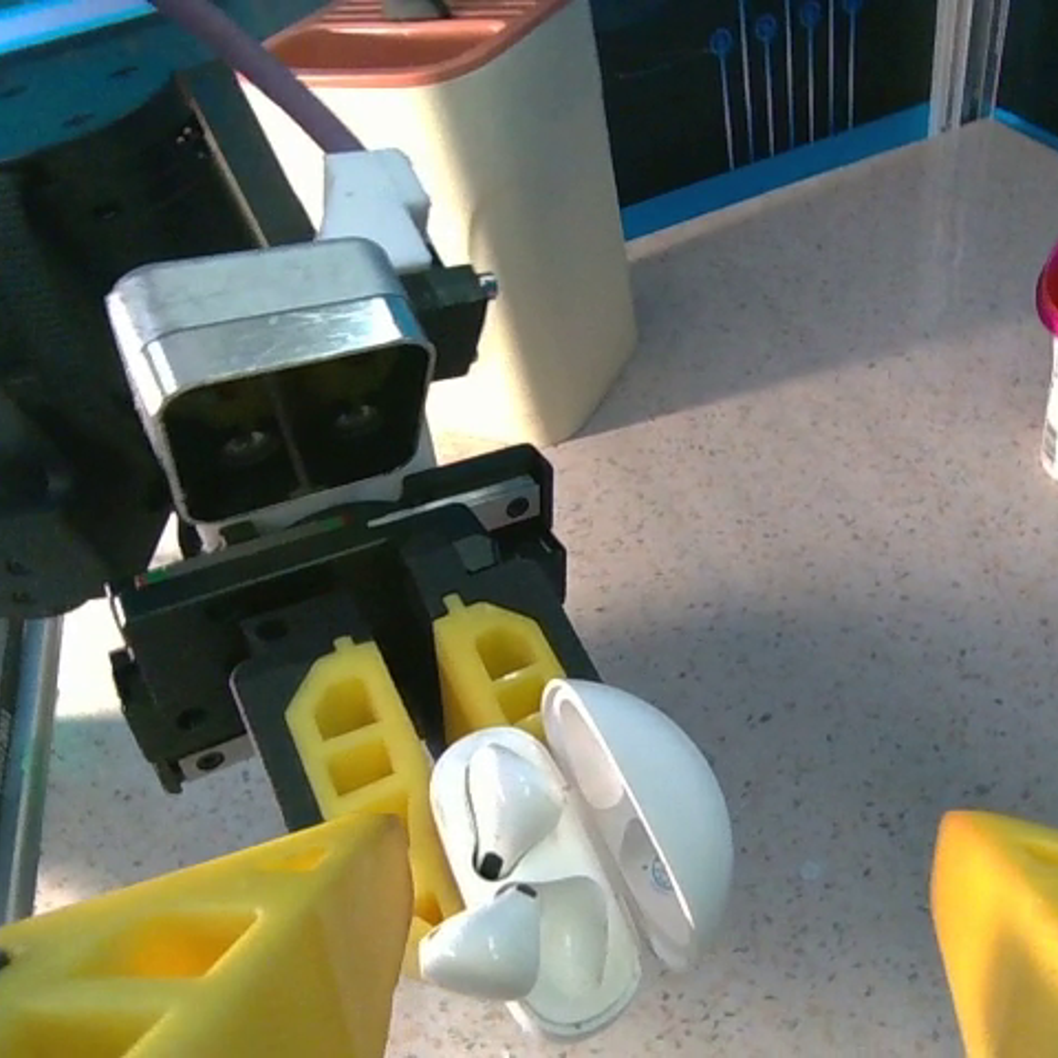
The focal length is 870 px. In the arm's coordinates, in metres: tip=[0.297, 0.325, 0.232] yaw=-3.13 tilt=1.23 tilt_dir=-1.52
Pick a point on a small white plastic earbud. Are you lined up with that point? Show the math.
Small white plastic earbud: pixel (481, 953)
Going straight down, the gripper lands at: (702, 966)
Error right in the image ~ -0.028 m
Error up in the image ~ -0.001 m
Image right, in the arm's axes = (cos(yaw), sin(yaw)) = (cos(-3.13), sin(-3.13)) = (-1.000, -0.012)
Image up, in the arm's axes = (-sin(yaw), cos(yaw)) = (0.012, -1.000)
Move = error right * image right + error up * image up = -0.028 * (-1.000, -0.012) + (-0.001) * (0.012, -1.000) = (0.028, 0.001) m
New position = tip + move = (0.297, 0.325) + (0.028, 0.001) = (0.325, 0.326) m
Length of the move = sqrt(0.028**2 + 0.001**2) = 0.028 m
Lined up (within 0.02 m)? 0.028 >= 0.02, so no
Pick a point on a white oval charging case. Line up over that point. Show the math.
White oval charging case: pixel (633, 865)
Going straight down, the gripper lands at: (702, 966)
Error right in the image ~ -0.010 m
Error up in the image ~ 0.015 m
Image right, in the arm's axes = (cos(yaw), sin(yaw)) = (cos(-3.13), sin(-3.13)) = (-1.000, -0.012)
Image up, in the arm's axes = (-sin(yaw), cos(yaw)) = (0.012, -1.000)
Move = error right * image right + error up * image up = -0.010 * (-1.000, -0.012) + 0.015 * (0.012, -1.000) = (0.010, -0.015) m
New position = tip + move = (0.297, 0.325) + (0.010, -0.015) = (0.307, 0.310) m
Length of the move = sqrt(0.010**2 + (-0.015)**2) = 0.018 m
Lined up before moving (within 0.02 m)? 0.018 < 0.02, so yes
